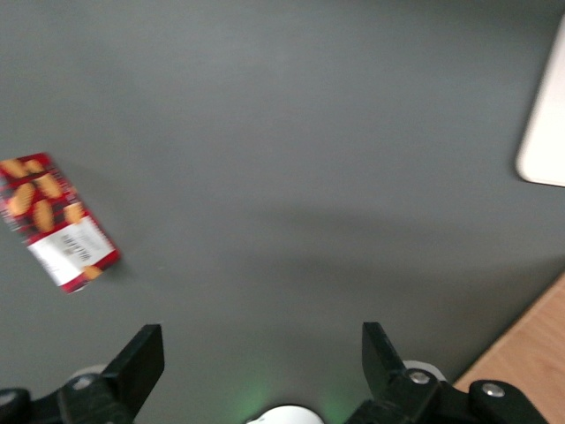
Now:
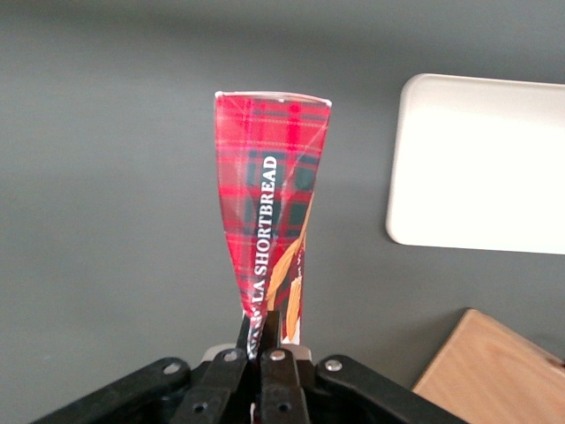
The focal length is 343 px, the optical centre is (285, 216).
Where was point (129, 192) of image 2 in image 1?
[261, 106]
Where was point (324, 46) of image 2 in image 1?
out of view
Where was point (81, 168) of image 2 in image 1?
[215, 77]
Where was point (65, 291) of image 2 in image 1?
[184, 205]
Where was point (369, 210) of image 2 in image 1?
[500, 144]
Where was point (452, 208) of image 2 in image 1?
out of view
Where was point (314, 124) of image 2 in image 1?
out of view
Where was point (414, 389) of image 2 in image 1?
[513, 328]
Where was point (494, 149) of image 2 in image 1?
out of view
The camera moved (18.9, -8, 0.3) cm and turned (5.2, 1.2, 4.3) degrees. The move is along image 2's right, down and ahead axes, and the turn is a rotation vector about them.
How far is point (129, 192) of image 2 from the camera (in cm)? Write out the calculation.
In image 1: (261, 106)
Lens distortion: small
Corrected for the turn = (261, 106) rotated by (-5.2, -1.2, -4.3) degrees = (248, 142)
Parallax in x = 248 - 129 = 119 px
Pixels from centre = 248 - 285 = -37 px
Depth = (focal length * move right - pixels from centre * move ahead) / parallax = (343 * 18.9 - (-37) * 0.3) / 119 = (6482.7 - (-11.1)) / 119 = 6493.8 / 119 = 54.6 cm
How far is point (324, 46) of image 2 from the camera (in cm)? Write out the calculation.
In image 1: out of view, so can't triangulate
Estimated depth ~ 50.6 cm
